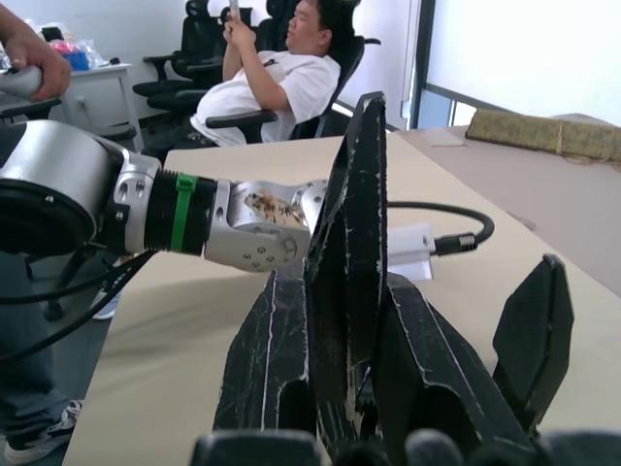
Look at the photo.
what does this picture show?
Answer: a black gripper over a light tan table, with a silver and black robot arm next to it and a person sitting in an office chair behind.
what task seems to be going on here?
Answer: it's not clear that any task is under way, as the gripper doesn't seem to be holding anything.
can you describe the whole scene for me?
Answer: a worn black gripper is in the foreground over a tan tabletop, with a silver and black robot arm reaching in from the left. behind the table, someone in a white t-shirt leans back in a black office chair holding up a phone. another person is partly visible at the left edge, and there are more black chairs and a white desk in the background.
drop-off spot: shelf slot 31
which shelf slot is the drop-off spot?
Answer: the drop-off spot is shelf slot 31.
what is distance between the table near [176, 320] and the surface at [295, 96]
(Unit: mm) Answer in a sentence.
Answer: The distance of the table near [176, 320] from the surface at [295, 96] is about 1075 mm.
